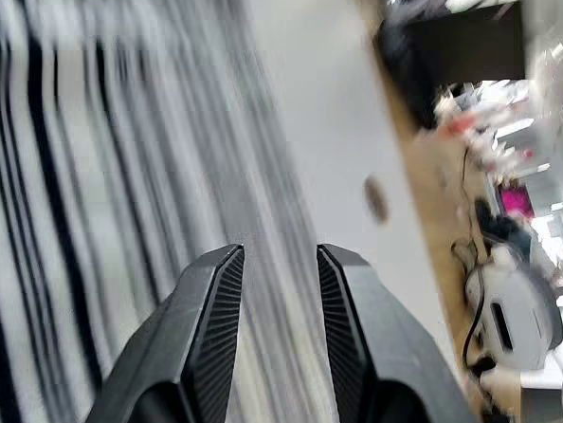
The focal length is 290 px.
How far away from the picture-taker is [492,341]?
420 mm

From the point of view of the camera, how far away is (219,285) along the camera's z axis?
0.07 metres

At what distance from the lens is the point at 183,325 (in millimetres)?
59

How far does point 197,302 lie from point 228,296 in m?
0.02

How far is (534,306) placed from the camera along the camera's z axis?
1.288ft

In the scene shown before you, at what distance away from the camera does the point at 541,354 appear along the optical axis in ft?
1.25

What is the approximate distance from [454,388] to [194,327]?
5.1 centimetres

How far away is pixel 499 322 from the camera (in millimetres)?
413

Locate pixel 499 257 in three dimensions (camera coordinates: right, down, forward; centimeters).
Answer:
(34.1, 7.2, 44.2)

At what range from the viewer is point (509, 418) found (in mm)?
350

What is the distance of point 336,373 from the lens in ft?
0.23

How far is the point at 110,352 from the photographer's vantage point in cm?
9.7

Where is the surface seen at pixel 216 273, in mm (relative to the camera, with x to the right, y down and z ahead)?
(-17, 17, 76)

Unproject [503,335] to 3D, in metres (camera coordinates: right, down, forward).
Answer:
(0.329, 0.183, 0.408)
